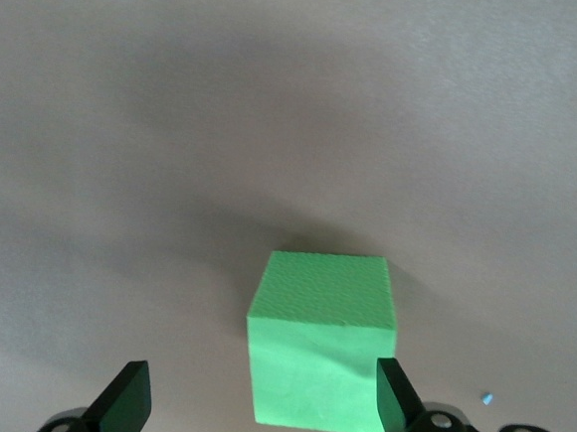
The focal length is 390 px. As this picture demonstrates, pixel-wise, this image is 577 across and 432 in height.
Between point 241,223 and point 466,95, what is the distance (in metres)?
0.12

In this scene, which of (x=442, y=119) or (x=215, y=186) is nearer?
(x=442, y=119)

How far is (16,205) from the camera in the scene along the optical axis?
0.22 m

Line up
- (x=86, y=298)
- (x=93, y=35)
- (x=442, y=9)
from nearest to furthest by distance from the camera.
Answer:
(x=442, y=9), (x=93, y=35), (x=86, y=298)

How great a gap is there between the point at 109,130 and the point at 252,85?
0.08m

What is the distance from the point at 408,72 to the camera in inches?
6.50

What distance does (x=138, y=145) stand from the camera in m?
0.20

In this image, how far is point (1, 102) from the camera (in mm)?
198

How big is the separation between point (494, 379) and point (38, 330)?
292 millimetres

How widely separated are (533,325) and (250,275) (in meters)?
0.15

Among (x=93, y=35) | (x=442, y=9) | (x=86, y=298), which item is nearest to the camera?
(x=442, y=9)

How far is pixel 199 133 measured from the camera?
0.618ft

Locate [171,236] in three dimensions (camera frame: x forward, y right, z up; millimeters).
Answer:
(213, -65, -12)

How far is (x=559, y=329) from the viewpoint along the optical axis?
0.656 ft

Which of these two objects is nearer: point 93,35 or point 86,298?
point 93,35

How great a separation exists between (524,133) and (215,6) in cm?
14.5

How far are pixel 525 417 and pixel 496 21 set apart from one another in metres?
0.22

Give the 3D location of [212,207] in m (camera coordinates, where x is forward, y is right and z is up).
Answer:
(0.202, -0.040, 0.005)

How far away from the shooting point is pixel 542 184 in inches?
6.84

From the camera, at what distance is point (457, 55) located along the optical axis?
0.16 m

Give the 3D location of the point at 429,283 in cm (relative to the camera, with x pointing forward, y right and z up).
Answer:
(20.1, 7.4, -3.6)

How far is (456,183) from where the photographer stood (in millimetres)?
179

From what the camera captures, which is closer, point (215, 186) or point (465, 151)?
point (465, 151)
